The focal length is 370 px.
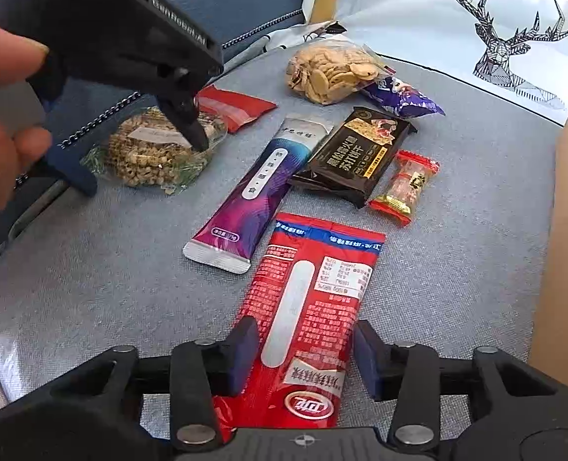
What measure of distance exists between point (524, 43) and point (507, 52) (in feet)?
0.101

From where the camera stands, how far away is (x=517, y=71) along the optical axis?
38.0 cm

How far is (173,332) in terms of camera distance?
0.183m

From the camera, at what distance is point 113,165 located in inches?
9.78

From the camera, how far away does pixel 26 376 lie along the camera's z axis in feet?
0.530

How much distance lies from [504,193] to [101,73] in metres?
0.273

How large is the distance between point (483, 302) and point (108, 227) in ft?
0.791

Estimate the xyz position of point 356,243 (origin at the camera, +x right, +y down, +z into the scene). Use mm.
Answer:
(42, 7, 211)

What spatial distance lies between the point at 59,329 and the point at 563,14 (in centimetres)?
62.0

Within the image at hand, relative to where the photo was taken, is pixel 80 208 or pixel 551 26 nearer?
pixel 80 208

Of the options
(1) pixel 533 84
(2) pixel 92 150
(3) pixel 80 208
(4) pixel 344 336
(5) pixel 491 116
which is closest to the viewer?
(4) pixel 344 336

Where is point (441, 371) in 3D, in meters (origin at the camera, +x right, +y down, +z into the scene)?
(0.040, 0.036, 0.083)

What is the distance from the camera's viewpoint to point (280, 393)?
155 mm

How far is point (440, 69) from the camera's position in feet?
1.238

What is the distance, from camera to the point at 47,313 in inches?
7.49

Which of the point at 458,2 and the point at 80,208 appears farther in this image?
the point at 458,2

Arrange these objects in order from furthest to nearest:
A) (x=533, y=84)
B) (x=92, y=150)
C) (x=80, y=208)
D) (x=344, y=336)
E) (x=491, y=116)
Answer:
(x=533, y=84) > (x=491, y=116) > (x=92, y=150) > (x=80, y=208) > (x=344, y=336)

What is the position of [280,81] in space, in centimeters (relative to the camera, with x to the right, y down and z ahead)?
(-0.5, -15.1, 35.5)

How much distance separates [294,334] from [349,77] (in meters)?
0.224

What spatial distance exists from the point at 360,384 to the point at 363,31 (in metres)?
0.469

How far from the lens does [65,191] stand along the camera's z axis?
25.8 centimetres

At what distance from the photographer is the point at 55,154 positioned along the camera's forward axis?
201mm

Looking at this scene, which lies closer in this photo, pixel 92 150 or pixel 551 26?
pixel 92 150
